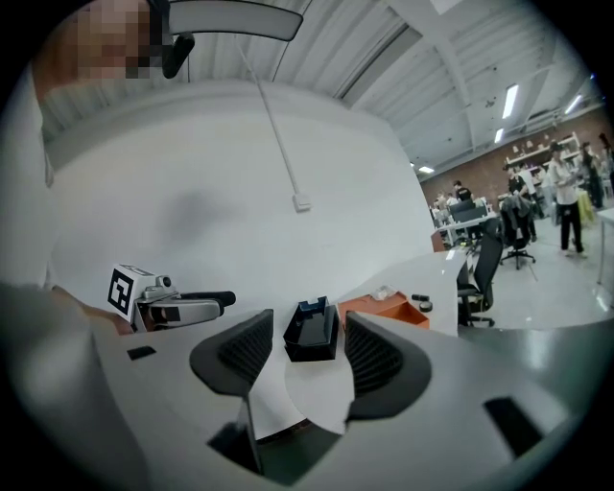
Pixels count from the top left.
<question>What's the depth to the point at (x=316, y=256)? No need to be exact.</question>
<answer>Approx. 0.77 meters.</answer>
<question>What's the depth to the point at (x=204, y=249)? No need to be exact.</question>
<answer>Approx. 0.54 meters.</answer>
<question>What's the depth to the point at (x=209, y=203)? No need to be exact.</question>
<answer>Approx. 0.57 meters.</answer>
